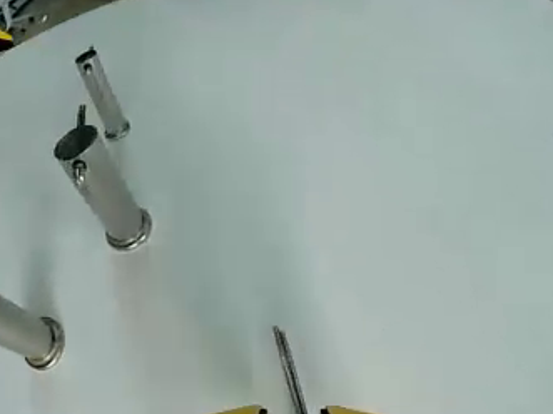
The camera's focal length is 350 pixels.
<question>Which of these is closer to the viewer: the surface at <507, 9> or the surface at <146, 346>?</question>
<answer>Between the surface at <507, 9> and the surface at <146, 346>, the one more in the foreground is the surface at <146, 346>.</answer>
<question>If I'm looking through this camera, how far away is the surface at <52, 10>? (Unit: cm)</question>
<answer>In camera coordinates, the surface at <52, 10> has a depth of 274.3 centimetres.</answer>
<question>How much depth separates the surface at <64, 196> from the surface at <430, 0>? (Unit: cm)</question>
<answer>Along the optical axis, the surface at <430, 0> is offset behind the surface at <64, 196> by 19.0 centimetres.</answer>
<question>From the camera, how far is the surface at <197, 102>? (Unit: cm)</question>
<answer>Measured from the camera, the surface at <197, 102> is 23.3 centimetres away.</answer>
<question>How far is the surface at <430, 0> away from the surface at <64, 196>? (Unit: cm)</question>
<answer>Measured in 3D, the distance from the surface at <430, 0> to the surface at <64, 196> is 46.5 centimetres.</answer>
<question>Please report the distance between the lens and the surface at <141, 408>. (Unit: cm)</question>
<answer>The picture puts the surface at <141, 408> at a depth of 11.9 centimetres.</answer>
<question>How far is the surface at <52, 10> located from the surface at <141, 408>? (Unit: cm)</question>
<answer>The distance from the surface at <52, 10> to the surface at <141, 408> is 411.9 centimetres.</answer>
